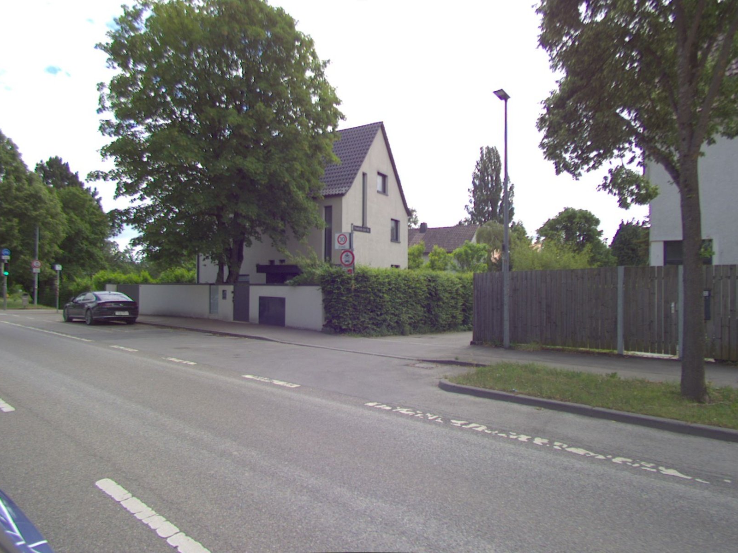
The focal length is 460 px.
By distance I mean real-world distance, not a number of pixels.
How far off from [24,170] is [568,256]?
129ft

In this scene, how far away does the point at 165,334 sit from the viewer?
16281 mm

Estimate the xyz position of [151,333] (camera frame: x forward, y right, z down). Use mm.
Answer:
(16374, -7781, 1998)

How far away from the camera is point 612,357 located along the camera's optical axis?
9982mm

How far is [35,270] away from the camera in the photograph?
34.0 meters

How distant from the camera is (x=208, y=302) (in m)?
21.1

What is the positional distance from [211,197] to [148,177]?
445 centimetres

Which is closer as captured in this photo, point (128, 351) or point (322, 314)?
point (128, 351)

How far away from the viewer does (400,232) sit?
97.3 ft

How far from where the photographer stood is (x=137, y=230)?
17740 mm

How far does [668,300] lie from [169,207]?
1815 centimetres

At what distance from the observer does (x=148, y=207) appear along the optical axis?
2115 cm

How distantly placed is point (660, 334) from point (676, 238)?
203 inches

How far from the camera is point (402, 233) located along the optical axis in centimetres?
3000

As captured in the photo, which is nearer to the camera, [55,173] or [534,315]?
[534,315]

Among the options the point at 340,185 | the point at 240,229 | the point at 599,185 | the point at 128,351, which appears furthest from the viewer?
the point at 340,185

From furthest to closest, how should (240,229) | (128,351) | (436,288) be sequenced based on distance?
1. (436,288)
2. (240,229)
3. (128,351)

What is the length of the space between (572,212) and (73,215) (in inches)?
2740

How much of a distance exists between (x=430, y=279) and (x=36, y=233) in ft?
102

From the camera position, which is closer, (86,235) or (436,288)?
(436,288)

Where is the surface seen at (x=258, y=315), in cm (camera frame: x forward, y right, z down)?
(1850, -443, 154)

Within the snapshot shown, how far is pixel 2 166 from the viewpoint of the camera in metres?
34.2

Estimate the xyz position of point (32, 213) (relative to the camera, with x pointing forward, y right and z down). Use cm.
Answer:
(3487, -2567, -471)
